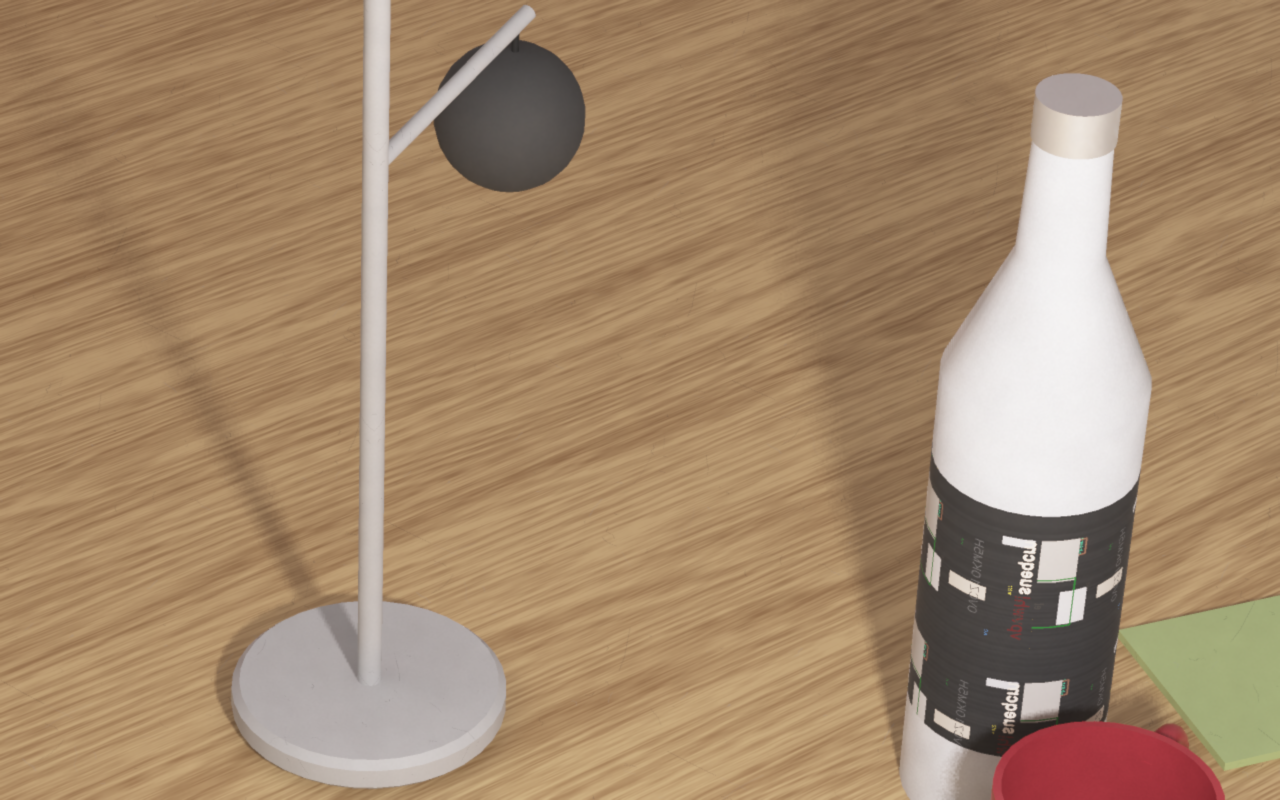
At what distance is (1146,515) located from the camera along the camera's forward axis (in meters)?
1.769

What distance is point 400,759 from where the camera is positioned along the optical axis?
1591 mm

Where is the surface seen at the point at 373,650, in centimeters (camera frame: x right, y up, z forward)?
(-10.2, -9.6, 161.8)

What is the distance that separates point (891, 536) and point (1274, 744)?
19.5 cm

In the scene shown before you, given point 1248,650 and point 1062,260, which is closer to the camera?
point 1062,260

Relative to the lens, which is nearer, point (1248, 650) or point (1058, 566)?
point (1058, 566)

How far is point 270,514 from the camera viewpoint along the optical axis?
5.715 ft

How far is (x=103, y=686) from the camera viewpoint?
5.387 feet

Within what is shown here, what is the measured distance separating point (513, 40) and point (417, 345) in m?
0.322

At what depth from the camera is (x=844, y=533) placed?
174.9cm

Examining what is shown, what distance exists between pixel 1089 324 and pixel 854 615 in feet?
0.850

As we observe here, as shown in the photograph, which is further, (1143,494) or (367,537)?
(1143,494)

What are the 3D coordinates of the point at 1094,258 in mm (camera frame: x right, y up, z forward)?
(159, 49, 1475)

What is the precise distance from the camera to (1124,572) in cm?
154.8

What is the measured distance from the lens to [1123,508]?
4.992 feet

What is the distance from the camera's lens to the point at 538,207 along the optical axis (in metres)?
1.953

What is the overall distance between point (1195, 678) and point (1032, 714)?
0.138 m

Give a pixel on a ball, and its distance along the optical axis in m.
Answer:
(513,120), 1.545 m
